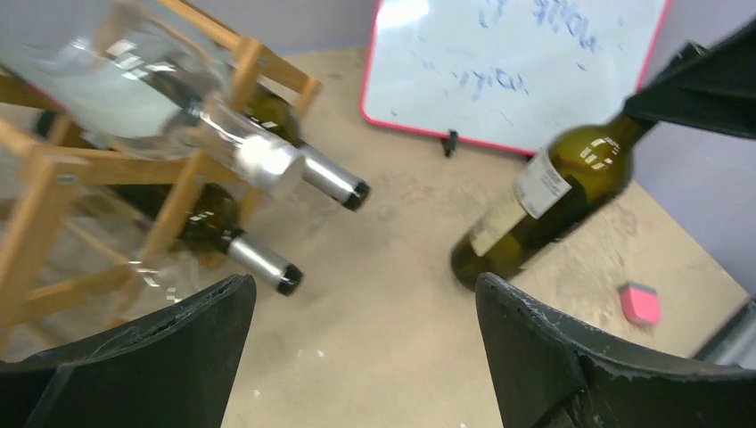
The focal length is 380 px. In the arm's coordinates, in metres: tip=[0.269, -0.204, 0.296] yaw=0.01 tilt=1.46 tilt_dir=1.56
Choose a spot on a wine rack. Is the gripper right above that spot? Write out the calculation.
Wine rack: at (67, 165)
Spot straight below the gripper: (312, 410)
Error right in the picture ≈ -0.152 m
Error up in the picture ≈ 0.071 m
Picture right, in the arm's axes = (cos(yaw), sin(yaw)) = (cos(0.01), sin(0.01)) = (1.000, 0.010)
Picture up, in the arm's axes = (-sin(yaw), cos(yaw)) = (-0.010, 1.000)
Move = error right · picture right + error up · picture up = -0.152 · (1.000, 0.010) + 0.071 · (-0.010, 1.000) = (-0.153, 0.069) m
Goal = tip + move = (0.269, -0.204) + (-0.153, 0.069) = (0.116, -0.135) m
Distance to move = √((-0.153)² + 0.069²) = 0.168 m
Lined up (within 0.02 m)? 0.168 ≥ 0.02, so no
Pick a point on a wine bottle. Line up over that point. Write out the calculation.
Wine bottle: at (576, 174)
Spot straight below the gripper: (312, 410)
Error right in the picture ≈ 0.180 m
Error up in the picture ≈ 0.144 m
Picture right, in the arm's axes = (cos(yaw), sin(yaw)) = (cos(0.01), sin(0.01)) = (1.000, 0.010)
Picture up, in the arm's axes = (-sin(yaw), cos(yaw)) = (-0.010, 1.000)
Move = error right · picture right + error up · picture up = 0.180 · (1.000, 0.010) + 0.144 · (-0.010, 1.000) = (0.179, 0.146) m
Goal = tip + move = (0.269, -0.204) + (0.179, 0.146) = (0.448, -0.058) m
Distance to move = √(0.179² + 0.146²) = 0.231 m
Already lined up (within 0.02 m)? 0.231 ≥ 0.02, so no
